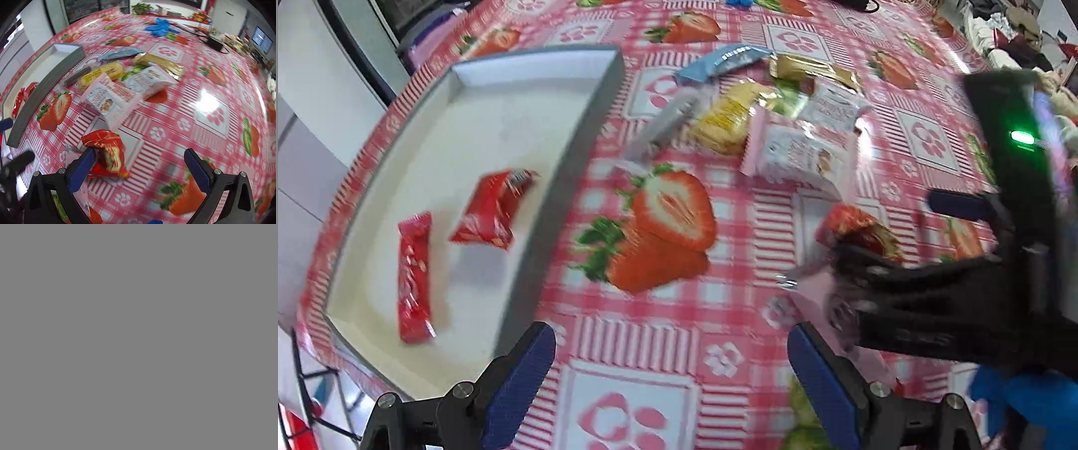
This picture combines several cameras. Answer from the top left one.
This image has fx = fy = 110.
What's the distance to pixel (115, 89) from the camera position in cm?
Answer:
12.9
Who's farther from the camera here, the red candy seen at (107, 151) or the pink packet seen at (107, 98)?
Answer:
pink packet
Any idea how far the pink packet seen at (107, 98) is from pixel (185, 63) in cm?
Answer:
18.4
